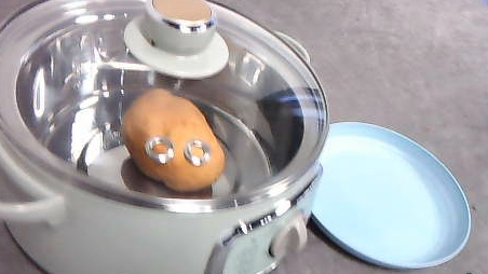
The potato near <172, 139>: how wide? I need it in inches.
around 2.6 in
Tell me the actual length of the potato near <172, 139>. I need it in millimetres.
around 95 mm
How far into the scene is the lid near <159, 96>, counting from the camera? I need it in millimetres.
around 397 mm
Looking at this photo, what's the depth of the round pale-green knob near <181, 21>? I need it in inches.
around 12.4 in
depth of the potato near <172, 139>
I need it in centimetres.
around 37.0 cm
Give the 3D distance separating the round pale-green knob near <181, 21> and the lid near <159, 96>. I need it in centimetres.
around 9.5 cm
